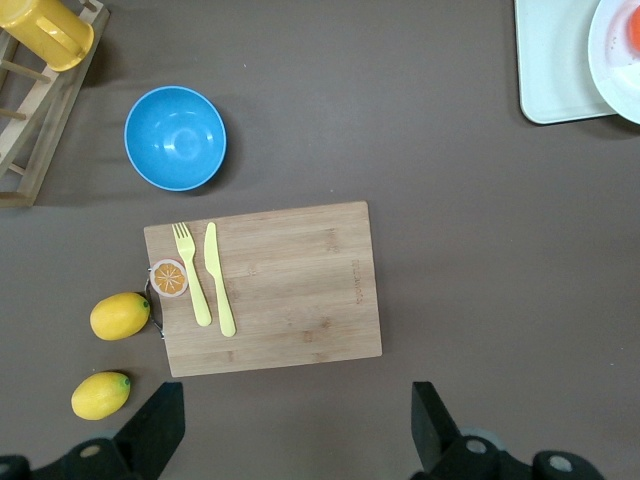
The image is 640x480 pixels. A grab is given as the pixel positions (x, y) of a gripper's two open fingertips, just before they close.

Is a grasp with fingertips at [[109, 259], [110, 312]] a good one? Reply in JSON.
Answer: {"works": false, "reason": "finger_hits_object"}

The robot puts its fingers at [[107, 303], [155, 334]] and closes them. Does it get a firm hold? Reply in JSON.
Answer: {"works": false, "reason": "finger_hits_object"}

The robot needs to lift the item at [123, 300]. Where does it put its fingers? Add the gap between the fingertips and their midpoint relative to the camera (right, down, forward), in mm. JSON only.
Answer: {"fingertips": [[106, 289], [140, 337]], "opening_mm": 86, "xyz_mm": [-294, 103, 568]}

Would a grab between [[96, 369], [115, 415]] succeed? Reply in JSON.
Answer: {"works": true}

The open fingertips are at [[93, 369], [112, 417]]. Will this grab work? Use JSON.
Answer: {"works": true}

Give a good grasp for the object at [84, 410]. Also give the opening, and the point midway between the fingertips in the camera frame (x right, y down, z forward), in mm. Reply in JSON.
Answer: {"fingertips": [[83, 373], [125, 412]], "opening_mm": 87, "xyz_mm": [-334, 227, 586]}

